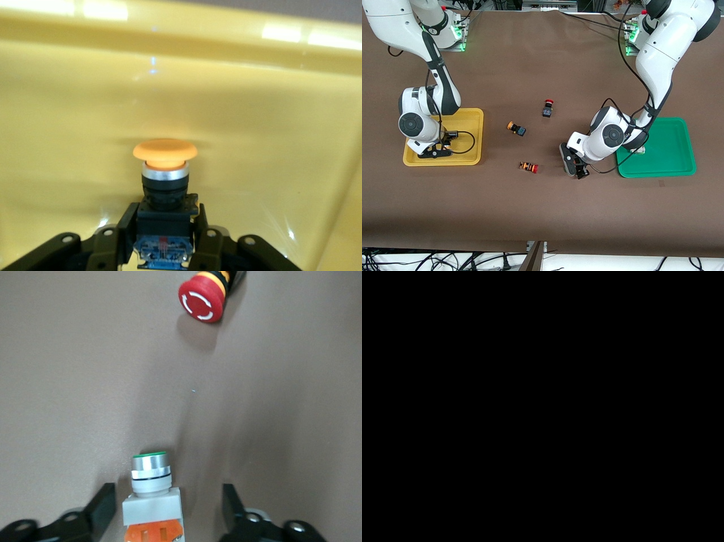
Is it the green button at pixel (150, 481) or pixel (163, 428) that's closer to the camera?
green button at pixel (150, 481)
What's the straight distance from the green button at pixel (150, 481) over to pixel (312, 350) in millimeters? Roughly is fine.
173
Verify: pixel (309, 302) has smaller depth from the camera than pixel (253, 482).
nope
